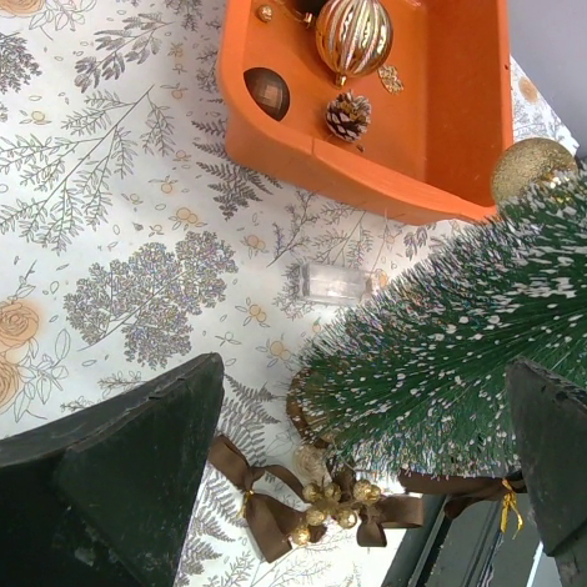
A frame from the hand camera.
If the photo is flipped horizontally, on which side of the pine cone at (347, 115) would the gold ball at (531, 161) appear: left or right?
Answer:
left
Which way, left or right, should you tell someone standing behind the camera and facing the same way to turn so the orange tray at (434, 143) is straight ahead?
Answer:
right
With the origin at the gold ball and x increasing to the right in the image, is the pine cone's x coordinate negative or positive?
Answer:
negative
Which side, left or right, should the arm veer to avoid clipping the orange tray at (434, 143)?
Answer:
left
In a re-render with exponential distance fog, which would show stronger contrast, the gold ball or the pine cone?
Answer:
the gold ball
